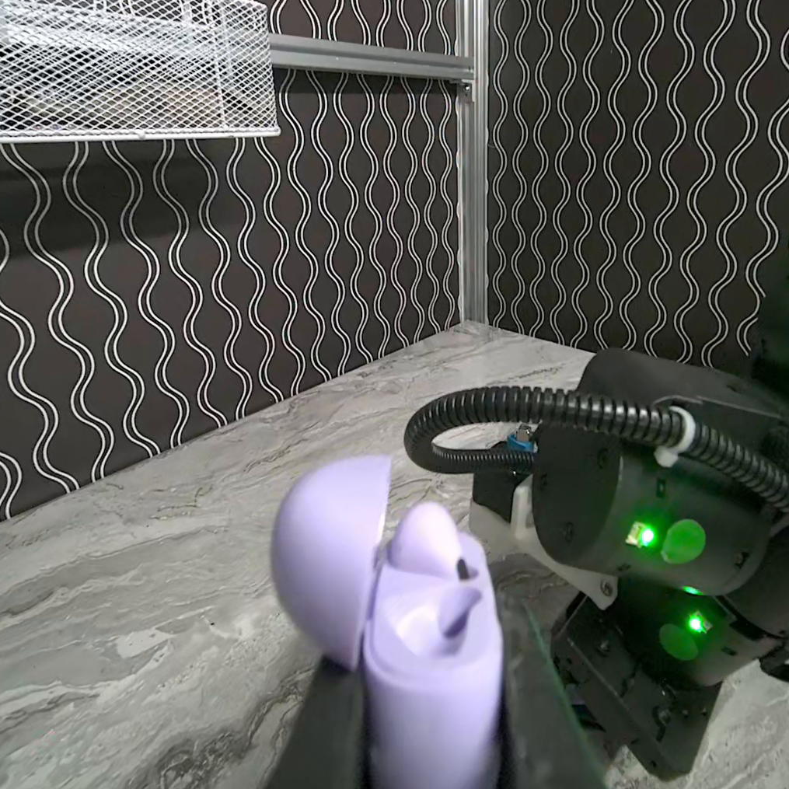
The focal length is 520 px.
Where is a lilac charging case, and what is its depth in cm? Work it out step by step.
Location: (394, 610)
Opposite edges: (344, 666), (493, 592)
Apparent size = √((493 − 344)² + (666 − 592)²) = 166 px
Physical size ≈ 2.2 cm
Distance from the camera = focal length × physical size ÷ apparent size = 520 × 2.2 ÷ 166 = 6.9 cm
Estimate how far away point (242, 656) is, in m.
0.344
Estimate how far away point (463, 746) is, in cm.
6.3
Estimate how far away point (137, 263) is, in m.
0.561
